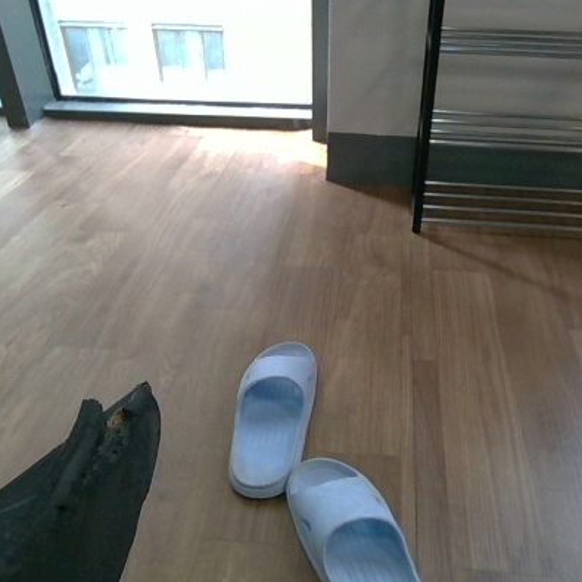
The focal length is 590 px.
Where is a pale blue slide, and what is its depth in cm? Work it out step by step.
Location: (348, 531)
Opposite edges: (315, 571), (399, 529)
Apparent size = sqrt((399 - 315)^2 + (571 - 529)^2) = 94 px
True size: about 8.8 cm
Distance = focal length * true size / apparent size = 590 * 8.8 / 94 = 55.2 cm
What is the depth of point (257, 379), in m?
0.743
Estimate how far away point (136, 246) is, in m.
1.119
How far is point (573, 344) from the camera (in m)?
0.876
